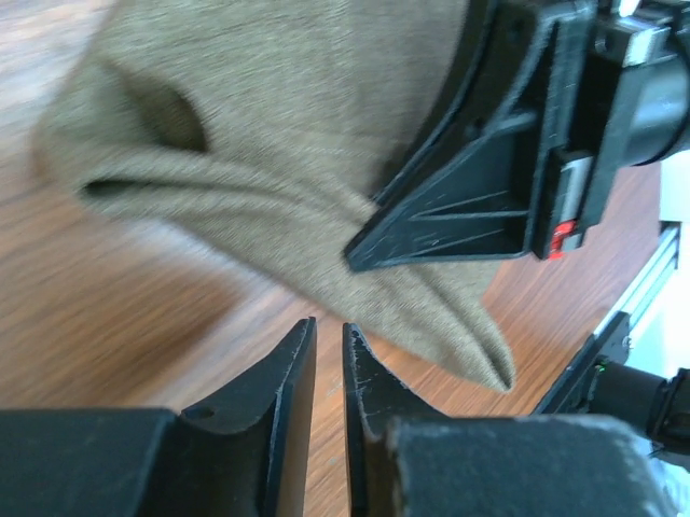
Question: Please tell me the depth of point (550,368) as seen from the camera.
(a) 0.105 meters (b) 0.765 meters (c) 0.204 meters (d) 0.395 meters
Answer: (d)

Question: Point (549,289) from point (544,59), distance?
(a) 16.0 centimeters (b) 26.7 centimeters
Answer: (b)

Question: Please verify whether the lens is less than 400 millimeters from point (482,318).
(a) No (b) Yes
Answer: (b)

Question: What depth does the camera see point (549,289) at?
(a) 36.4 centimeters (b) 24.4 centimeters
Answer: (a)

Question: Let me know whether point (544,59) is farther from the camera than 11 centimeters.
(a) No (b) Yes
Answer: (b)

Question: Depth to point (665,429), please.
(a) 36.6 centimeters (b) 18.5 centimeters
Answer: (a)

